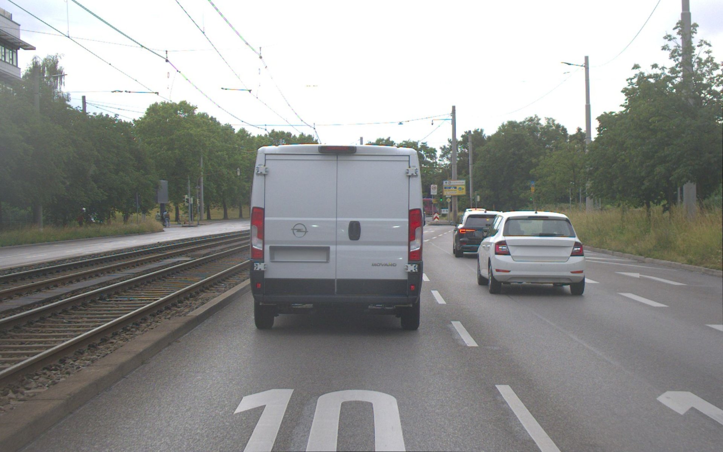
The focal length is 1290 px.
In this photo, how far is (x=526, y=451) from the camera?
807cm

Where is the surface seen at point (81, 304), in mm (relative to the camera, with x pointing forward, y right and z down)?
(19566, -4212, 1252)

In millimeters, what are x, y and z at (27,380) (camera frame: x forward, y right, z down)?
(10932, -2809, 1339)

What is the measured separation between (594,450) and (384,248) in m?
6.40

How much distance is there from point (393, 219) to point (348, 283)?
0.86 metres

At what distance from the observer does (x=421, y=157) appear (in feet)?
47.0

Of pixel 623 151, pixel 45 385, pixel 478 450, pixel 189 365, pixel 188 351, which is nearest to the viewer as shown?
pixel 478 450

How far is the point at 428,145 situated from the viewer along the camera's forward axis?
47.2 ft

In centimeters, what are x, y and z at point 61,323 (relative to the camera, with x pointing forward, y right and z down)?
(1707, -393, 134)

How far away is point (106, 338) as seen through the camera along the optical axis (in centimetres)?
1439

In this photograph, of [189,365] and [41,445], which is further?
[189,365]

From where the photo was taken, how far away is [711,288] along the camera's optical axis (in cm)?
2437

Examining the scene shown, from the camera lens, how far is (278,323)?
14.8 metres

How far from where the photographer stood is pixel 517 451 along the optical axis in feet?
26.5

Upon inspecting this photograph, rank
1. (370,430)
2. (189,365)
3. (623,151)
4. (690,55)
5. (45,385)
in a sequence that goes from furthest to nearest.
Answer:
(623,151), (690,55), (189,365), (45,385), (370,430)

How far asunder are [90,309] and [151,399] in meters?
9.59

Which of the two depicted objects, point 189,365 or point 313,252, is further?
point 313,252

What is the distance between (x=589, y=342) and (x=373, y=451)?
6930 millimetres

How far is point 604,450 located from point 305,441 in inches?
74.7

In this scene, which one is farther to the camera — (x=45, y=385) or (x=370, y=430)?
(x=45, y=385)

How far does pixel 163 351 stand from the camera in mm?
12841

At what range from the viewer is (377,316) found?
49.7 feet

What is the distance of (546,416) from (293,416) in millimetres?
1837
